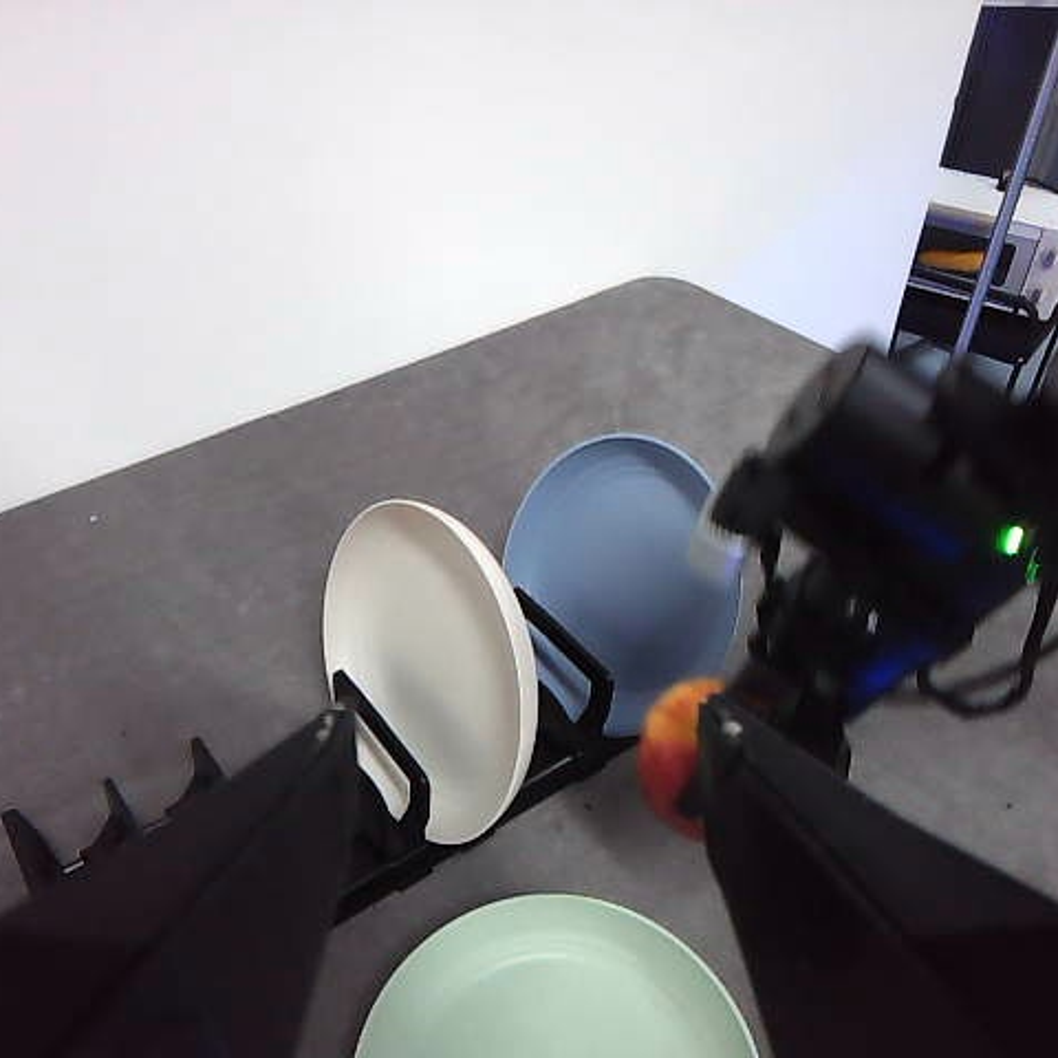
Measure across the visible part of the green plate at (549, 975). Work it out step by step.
True size ~ 16.9 cm
Opposite edges: (393, 976), (713, 976)
Size in the image = 713 - 393 = 320 px
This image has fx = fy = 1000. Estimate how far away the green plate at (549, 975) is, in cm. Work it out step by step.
Depth = focal length * true size / size in the image = 1000 * 16.9 / 320 = 52.8 cm
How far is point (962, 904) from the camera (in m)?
0.080
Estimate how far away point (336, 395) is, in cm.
100.3
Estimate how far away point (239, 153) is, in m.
0.821
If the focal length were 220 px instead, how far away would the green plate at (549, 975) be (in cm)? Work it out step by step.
Depth = focal length * true size / size in the image = 220 * 16.9 / 320 = 11.6 cm
